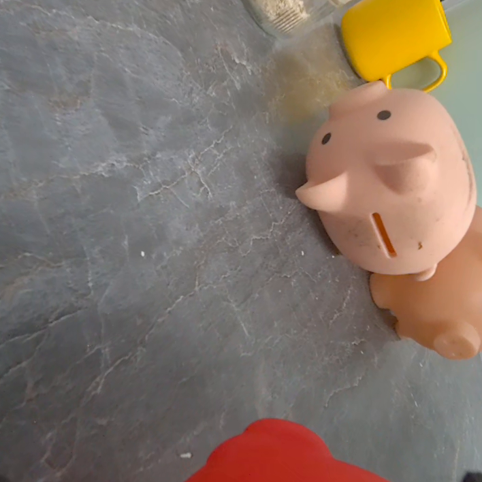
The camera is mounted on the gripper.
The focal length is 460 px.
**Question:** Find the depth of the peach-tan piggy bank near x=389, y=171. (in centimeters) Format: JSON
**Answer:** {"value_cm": 25.3}

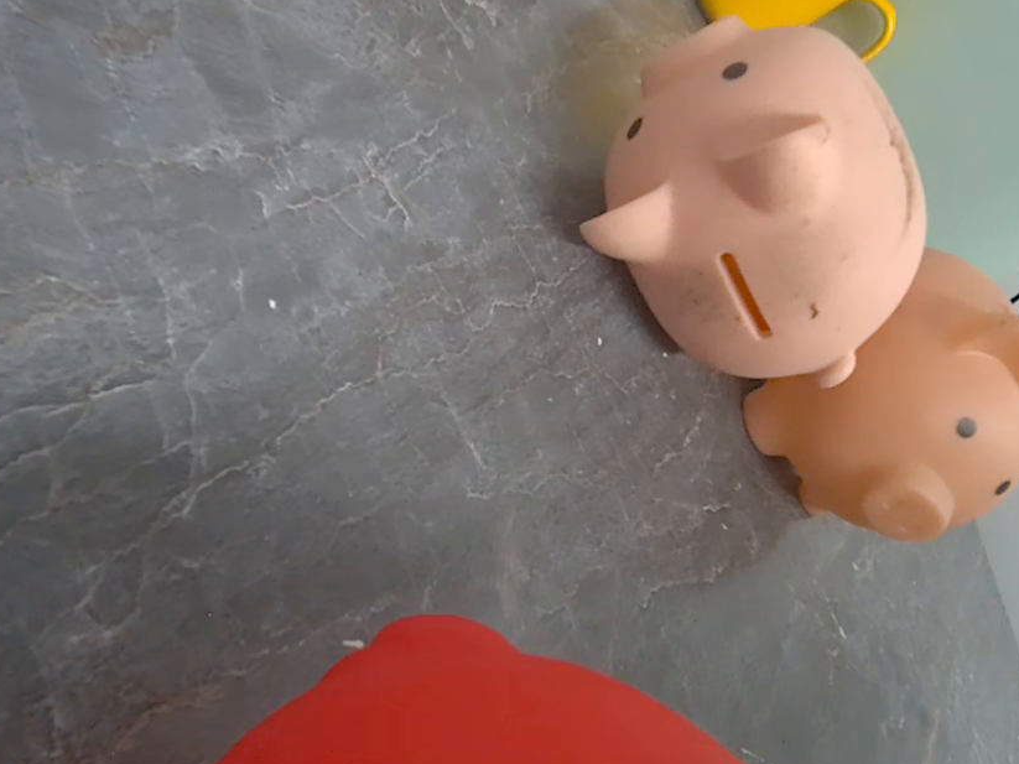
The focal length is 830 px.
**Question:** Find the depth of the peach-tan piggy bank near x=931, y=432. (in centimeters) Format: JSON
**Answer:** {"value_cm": 30.8}

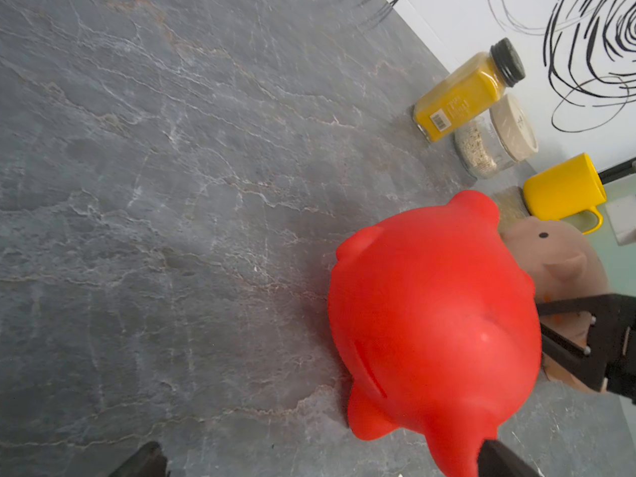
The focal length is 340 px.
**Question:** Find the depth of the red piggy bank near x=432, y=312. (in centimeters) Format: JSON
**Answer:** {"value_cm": 14.4}

